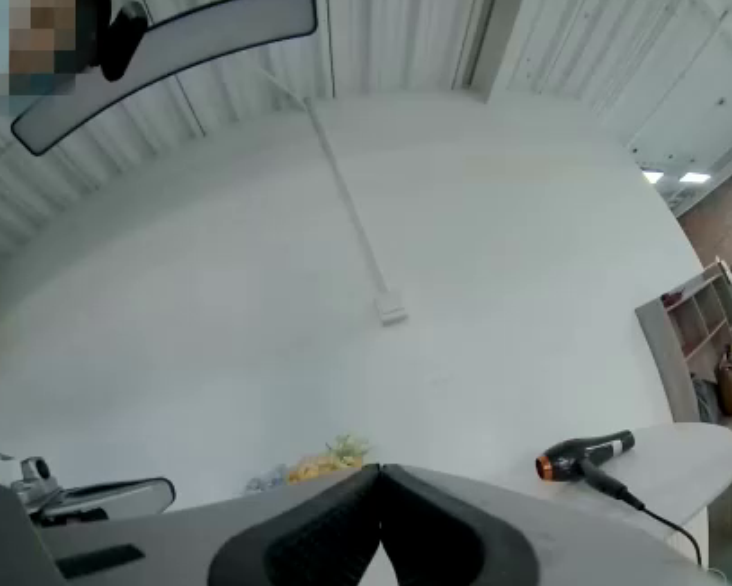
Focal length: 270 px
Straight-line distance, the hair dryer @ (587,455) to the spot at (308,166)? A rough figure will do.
Approx. 138 centimetres.
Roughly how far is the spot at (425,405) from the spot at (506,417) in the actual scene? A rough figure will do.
Approx. 27 centimetres.
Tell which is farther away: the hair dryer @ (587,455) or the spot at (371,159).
The spot at (371,159).
